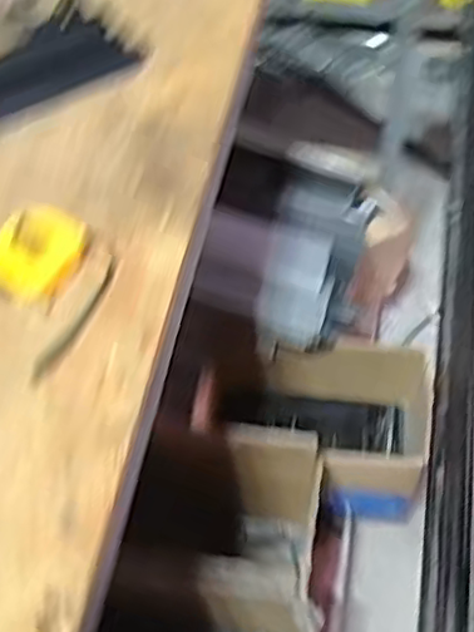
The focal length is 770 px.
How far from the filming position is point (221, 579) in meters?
0.906

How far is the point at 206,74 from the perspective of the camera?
2.693ft

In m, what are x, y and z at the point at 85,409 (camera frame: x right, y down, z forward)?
(-0.112, 0.070, 0.580)

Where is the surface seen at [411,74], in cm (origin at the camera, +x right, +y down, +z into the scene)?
(49.4, -67.6, 219.6)

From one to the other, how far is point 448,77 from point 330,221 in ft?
3.828

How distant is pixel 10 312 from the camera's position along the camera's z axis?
624 millimetres

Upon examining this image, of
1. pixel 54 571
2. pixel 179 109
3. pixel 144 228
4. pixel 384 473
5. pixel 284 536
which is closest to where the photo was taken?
pixel 54 571

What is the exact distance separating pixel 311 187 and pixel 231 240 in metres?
0.195

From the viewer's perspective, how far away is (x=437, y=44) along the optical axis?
2.186 metres

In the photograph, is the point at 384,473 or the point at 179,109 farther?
the point at 384,473

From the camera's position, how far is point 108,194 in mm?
712

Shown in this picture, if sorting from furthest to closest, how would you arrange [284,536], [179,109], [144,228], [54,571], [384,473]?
1. [284,536]
2. [384,473]
3. [179,109]
4. [144,228]
5. [54,571]

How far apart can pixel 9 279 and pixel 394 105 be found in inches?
69.95

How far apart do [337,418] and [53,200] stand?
0.761m

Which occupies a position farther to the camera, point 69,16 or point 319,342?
point 319,342

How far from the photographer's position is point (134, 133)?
0.761 metres

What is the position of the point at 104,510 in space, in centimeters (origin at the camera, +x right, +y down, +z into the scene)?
(-9.0, 13.3, 52.5)

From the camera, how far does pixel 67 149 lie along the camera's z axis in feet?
2.479

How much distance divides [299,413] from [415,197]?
0.787 m

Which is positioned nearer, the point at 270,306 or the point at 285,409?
the point at 270,306

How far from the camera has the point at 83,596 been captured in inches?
19.51

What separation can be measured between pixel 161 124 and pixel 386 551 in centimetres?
89.0

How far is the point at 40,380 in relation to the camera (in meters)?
0.595
